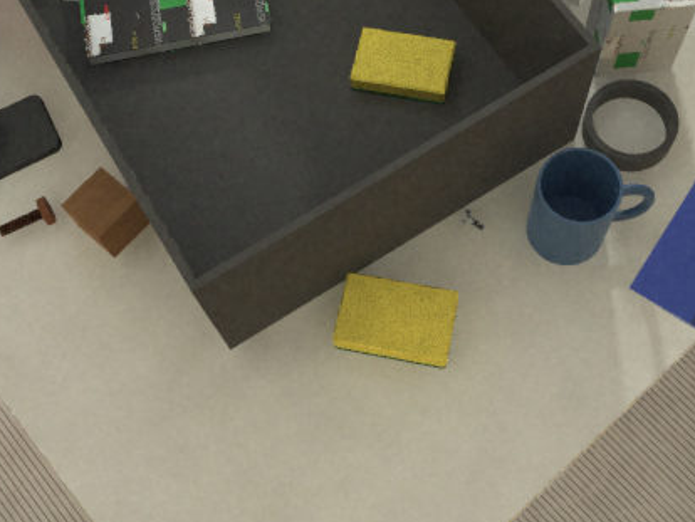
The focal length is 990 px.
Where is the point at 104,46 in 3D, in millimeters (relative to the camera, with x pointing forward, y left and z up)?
(1042, 256, 227)

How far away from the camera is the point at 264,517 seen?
0.884 meters

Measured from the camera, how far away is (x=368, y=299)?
3.014 feet

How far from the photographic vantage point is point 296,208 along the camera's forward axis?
983mm

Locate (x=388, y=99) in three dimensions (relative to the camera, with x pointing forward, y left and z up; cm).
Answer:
(101.9, -4.3, 16.7)

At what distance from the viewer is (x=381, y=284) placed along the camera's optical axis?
923 mm

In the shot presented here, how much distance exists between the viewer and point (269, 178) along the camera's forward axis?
99.7cm

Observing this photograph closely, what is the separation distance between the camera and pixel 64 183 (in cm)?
101.5

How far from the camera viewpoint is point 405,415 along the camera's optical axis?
90.6cm

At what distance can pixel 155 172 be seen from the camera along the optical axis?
39.72 inches

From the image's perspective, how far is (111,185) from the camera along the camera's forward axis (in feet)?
3.119

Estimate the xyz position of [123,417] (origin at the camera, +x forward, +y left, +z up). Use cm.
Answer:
(92.5, 20.7, -14.4)
